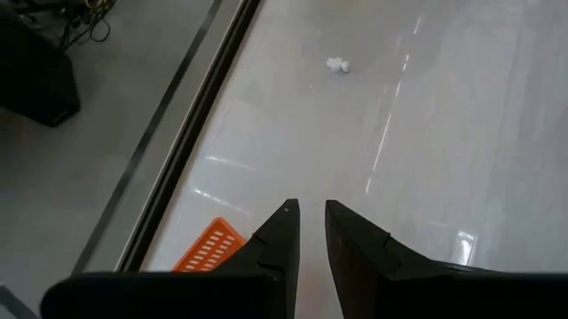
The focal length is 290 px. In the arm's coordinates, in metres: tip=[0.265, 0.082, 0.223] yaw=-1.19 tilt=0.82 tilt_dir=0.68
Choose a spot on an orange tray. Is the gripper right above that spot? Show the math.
Orange tray: at (207, 246)
Going straight down, the gripper lands at: (362, 264)
Gap right in the picture ≈ -0.166 m
Gap up in the picture ≈ 0.020 m
Picture right, in the arm's axes = (cos(yaw), sin(yaw)) = (cos(-1.19), sin(-1.19)) = (0.372, -0.928)
Picture up, in the arm's axes = (-sin(yaw), cos(yaw)) = (0.928, 0.372)
Move = gap right × picture right + gap up × picture up = -0.166 × (0.372, -0.928) + 0.020 × (0.928, 0.372) = (-0.043, 0.161) m
Goal = tip + move = (0.265, 0.082) + (-0.043, 0.161) = (0.222, 0.243) m
Length of the move = √((-0.043)² + 0.161²) = 0.167 m
Lined up (within 0.02 m)? 0.167 ≥ 0.02, so no
